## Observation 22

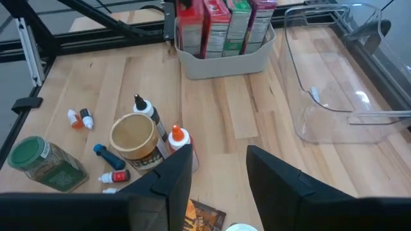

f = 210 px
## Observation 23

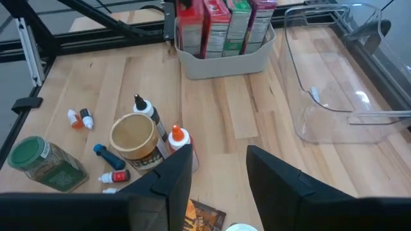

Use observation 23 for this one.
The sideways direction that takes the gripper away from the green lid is right.
